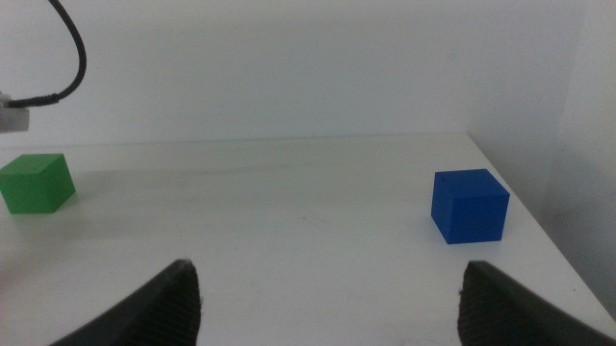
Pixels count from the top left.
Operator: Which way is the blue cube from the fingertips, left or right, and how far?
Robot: 13.3 cm right
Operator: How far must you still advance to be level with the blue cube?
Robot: 24.9 cm
